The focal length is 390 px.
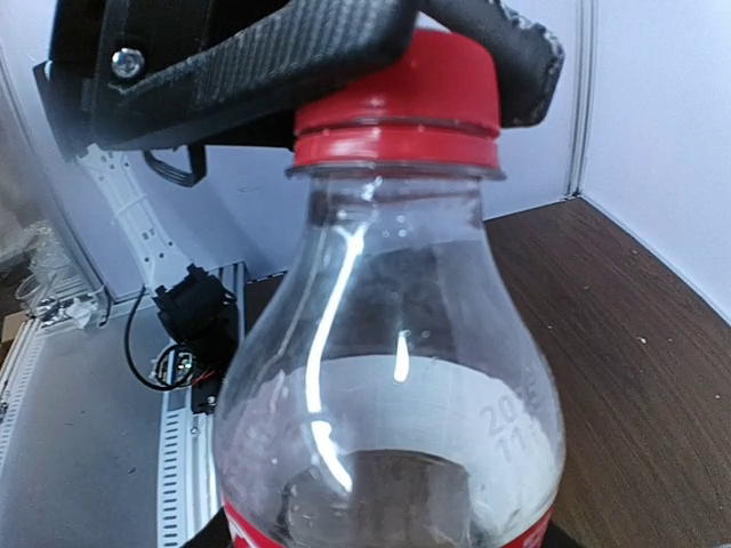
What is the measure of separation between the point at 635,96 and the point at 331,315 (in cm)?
74.5

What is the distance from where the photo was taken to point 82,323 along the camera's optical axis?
23.17 inches

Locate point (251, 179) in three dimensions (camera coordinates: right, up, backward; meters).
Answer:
(-0.196, 0.151, -0.605)

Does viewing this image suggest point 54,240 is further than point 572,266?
Yes

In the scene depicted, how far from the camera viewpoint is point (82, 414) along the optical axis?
0.445m

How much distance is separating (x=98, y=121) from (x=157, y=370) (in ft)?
1.788

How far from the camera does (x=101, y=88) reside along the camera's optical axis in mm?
61

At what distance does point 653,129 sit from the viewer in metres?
0.519

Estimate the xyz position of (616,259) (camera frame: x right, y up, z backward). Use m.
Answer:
(0.421, 0.020, -0.574)

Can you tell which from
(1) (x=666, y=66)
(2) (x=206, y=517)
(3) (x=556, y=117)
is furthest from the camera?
(3) (x=556, y=117)

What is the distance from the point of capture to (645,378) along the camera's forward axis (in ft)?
1.301

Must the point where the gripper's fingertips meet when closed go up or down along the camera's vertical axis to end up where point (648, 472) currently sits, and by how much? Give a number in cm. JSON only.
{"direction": "down", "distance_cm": 16.3}

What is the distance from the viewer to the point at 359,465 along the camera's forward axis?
0.179 feet

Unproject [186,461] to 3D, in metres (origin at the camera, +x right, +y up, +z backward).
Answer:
(-0.221, -0.228, -0.390)

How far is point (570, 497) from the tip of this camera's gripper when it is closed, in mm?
345

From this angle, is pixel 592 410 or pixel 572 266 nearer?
pixel 592 410

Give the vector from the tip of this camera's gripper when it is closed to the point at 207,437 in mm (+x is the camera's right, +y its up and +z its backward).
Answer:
(-202, -149, -324)

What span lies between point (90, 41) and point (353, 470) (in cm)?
11.6

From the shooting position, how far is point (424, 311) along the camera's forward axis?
0.201 ft

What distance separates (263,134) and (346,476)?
0.299 feet

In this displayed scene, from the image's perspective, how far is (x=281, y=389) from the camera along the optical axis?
62mm

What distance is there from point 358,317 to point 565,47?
0.784 m

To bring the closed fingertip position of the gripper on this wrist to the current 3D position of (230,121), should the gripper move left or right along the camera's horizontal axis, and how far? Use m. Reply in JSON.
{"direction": "left", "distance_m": 0.023}

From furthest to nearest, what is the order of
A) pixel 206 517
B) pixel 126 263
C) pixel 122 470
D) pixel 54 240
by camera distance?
pixel 54 240 > pixel 126 263 > pixel 122 470 > pixel 206 517

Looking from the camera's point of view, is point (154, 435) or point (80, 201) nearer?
point (154, 435)

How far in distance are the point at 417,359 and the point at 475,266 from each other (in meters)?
0.019

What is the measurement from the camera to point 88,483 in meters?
0.359
